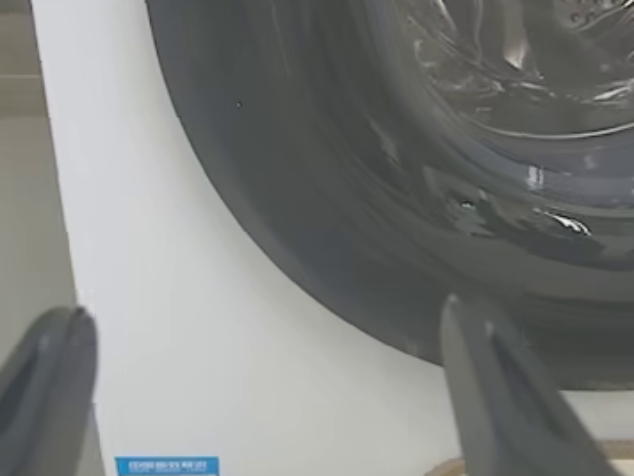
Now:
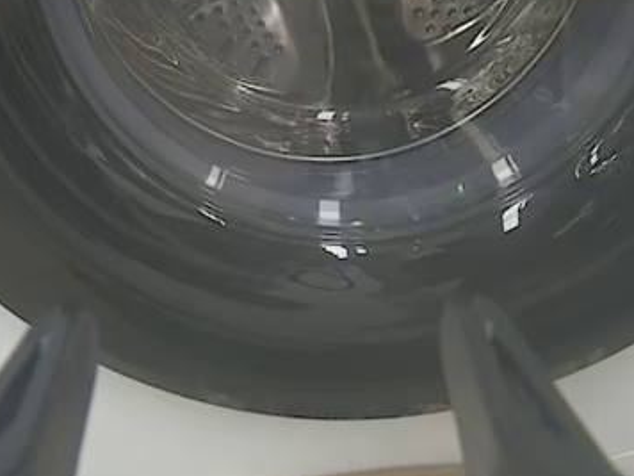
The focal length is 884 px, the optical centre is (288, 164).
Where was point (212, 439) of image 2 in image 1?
[417, 406]
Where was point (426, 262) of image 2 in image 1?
out of view
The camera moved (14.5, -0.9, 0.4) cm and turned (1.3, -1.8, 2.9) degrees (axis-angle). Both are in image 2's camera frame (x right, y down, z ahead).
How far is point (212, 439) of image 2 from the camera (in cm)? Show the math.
Match in image 1: (417, 406)
Lens distortion: small
With the camera's turn undone = (417, 406) rotated by (-1.3, 1.8, -2.9) degrees = (459, 421)
Shift in x = 459 - 212 = 247 px
Pixels from centre = 459 - 288 = 171 px
Depth = (focal length * move right - pixels from centre * move ahead) / shift = (884 * 14.5 - 171 * 0.4) / 247 = (12818 - 68.4) / 247 = 12749.6 / 247 = 51.6 cm
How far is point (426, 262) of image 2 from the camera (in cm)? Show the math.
Match in image 1: out of view, so can't triangulate
Estimated depth ≈ 44.3 cm
